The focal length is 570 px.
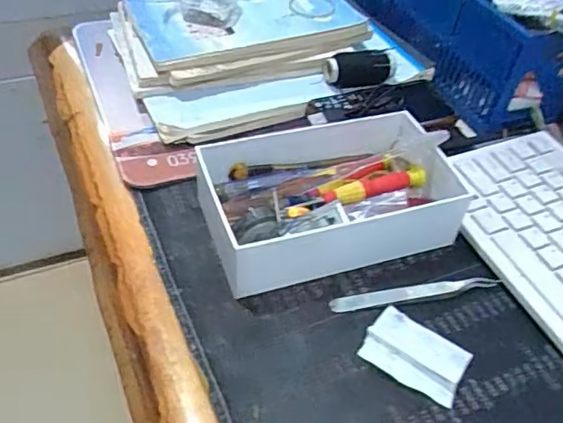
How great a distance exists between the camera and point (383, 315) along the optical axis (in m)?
0.36

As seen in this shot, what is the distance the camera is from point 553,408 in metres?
0.33

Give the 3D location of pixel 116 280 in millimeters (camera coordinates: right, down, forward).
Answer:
(-111, 46, 382)

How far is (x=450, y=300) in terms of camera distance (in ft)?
1.24

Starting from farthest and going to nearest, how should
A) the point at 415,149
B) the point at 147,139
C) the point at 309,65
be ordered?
the point at 309,65, the point at 147,139, the point at 415,149

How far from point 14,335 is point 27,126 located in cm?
84.7

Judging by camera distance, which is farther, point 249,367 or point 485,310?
point 485,310

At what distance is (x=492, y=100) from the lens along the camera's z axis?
1.612 ft

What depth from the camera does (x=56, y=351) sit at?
1.66m

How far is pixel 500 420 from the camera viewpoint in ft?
1.07

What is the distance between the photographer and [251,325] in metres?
0.36

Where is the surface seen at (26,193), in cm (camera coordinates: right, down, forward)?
(-49.0, -3.4, 108.9)

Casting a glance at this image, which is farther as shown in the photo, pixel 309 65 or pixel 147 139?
pixel 309 65

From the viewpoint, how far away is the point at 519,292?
1.253 ft

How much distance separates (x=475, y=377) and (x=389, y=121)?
198mm

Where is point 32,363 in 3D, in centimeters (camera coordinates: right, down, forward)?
(-72.2, 44.0, 164.3)

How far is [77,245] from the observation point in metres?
1.23

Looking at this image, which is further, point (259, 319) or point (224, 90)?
point (224, 90)

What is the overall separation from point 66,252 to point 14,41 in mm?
503

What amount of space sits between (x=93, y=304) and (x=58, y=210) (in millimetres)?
595

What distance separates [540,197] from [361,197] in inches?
5.82

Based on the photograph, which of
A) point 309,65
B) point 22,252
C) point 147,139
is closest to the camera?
point 147,139

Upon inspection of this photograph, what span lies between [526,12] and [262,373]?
350 mm
